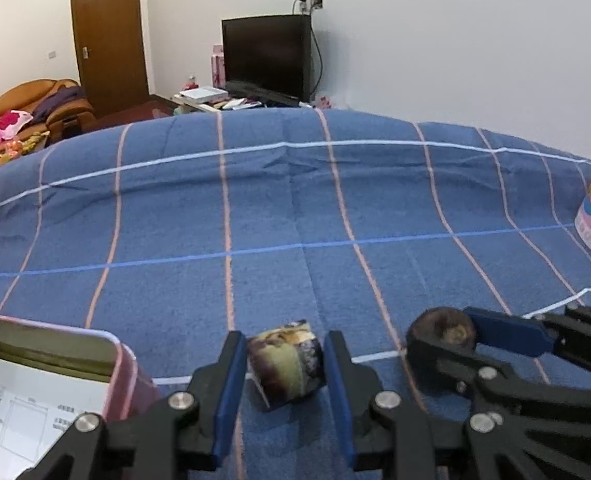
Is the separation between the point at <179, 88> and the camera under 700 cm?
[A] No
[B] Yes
[B]
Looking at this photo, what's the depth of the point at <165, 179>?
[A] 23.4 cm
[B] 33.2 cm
[A]
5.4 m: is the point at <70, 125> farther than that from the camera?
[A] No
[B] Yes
[A]
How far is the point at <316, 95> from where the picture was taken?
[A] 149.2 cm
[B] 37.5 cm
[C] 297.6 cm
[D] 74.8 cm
[A]
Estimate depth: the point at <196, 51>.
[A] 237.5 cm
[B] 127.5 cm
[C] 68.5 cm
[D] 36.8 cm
[A]
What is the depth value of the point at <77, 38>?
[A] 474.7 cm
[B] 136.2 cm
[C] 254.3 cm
[C]
